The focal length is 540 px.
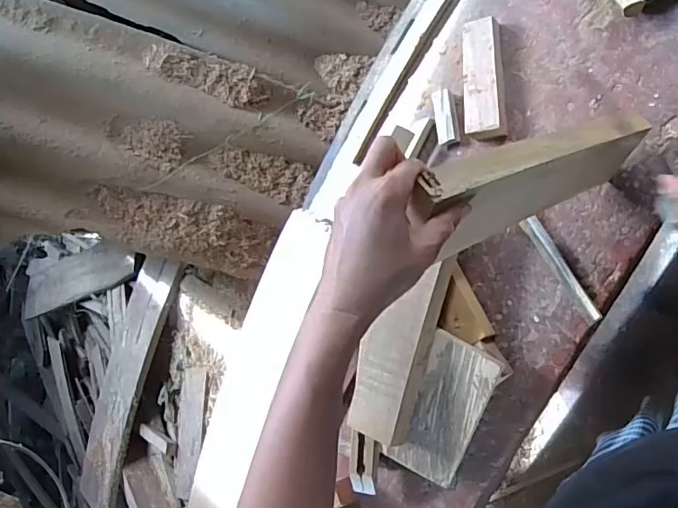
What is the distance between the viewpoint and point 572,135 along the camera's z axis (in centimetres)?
47.5

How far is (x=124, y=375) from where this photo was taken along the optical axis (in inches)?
79.94

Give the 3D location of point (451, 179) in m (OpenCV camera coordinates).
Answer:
(0.083, -0.056, 0.395)

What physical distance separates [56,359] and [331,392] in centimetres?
302.4

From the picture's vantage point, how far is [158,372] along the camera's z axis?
2.02 m

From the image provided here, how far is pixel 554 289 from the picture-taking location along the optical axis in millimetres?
650

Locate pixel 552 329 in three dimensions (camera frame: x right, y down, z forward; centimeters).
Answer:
(27.4, 9.7, 64.9)

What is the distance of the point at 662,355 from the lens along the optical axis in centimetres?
115.2

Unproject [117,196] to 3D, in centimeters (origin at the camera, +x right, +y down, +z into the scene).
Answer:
(-57.3, -15.0, 126.5)

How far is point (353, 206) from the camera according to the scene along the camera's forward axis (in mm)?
370

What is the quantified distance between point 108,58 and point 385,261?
1071 millimetres

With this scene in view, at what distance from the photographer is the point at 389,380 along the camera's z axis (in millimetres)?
671

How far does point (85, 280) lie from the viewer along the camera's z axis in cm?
269.6

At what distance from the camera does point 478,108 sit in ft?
2.27
